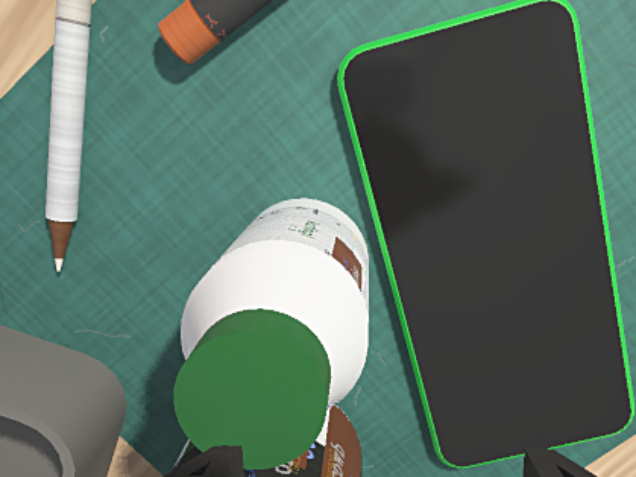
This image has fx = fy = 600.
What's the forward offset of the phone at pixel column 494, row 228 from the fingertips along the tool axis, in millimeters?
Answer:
111 mm
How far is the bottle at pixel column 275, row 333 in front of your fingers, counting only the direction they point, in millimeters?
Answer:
21 mm
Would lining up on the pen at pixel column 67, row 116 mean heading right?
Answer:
no
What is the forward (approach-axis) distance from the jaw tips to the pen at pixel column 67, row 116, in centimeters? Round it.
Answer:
11 cm
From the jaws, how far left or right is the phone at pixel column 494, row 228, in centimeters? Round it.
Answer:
right 4 cm
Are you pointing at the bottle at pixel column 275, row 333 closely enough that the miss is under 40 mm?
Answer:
yes
